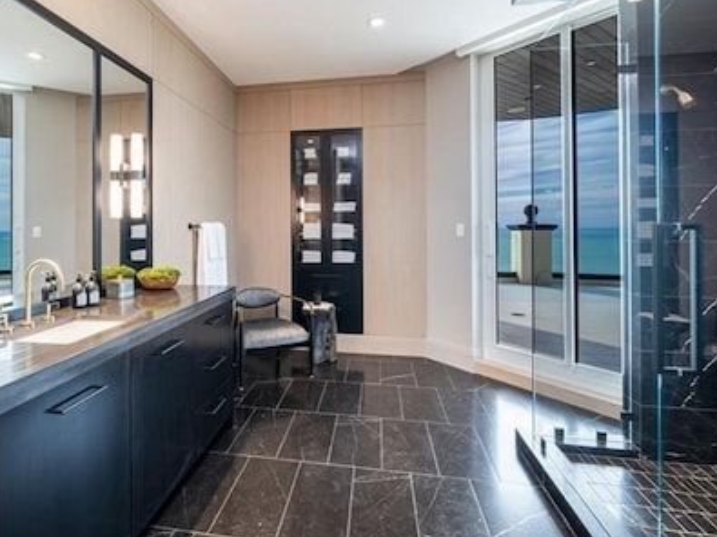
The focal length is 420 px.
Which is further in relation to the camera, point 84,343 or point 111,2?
point 111,2

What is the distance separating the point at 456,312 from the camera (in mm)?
4127

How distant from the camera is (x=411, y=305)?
4.39 metres

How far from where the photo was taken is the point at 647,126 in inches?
103

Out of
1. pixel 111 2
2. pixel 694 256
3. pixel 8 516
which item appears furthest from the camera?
pixel 694 256

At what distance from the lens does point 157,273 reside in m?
2.42

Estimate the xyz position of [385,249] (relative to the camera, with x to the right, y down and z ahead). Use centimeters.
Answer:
(24, -23, 437)

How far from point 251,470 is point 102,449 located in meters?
1.06

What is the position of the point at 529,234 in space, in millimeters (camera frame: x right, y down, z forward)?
(1319, -302, 3527)

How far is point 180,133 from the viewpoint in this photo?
2995mm

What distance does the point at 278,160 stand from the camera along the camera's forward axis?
4.33 m

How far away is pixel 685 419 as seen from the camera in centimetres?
271

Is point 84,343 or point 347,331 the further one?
point 347,331

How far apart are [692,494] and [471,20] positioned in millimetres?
3115

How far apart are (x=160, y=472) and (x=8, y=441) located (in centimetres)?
90

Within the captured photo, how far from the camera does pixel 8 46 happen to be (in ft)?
4.90

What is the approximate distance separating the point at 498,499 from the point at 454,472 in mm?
252

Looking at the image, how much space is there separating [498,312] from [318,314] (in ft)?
5.26

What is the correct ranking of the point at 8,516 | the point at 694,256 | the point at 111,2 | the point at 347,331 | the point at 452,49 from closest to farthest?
the point at 8,516
the point at 111,2
the point at 694,256
the point at 452,49
the point at 347,331

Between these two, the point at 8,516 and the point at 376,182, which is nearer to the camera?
the point at 8,516

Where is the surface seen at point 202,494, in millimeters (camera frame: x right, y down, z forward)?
(-776, 1077, 2066)

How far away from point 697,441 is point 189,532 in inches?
107

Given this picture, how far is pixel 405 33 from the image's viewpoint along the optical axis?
3.21 m
